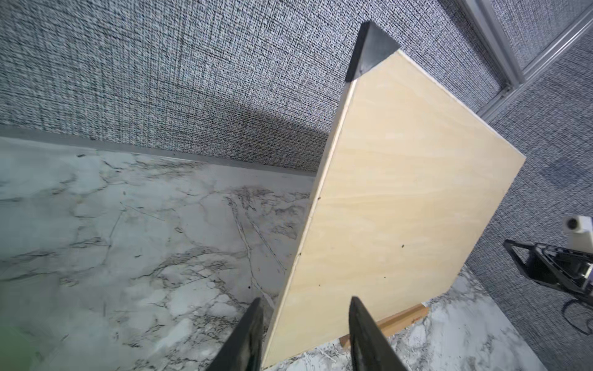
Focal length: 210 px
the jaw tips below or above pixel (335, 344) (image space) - Above.
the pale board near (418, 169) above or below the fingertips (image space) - Above.
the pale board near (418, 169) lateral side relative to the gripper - Right.
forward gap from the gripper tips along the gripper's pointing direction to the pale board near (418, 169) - 5.3 inches.
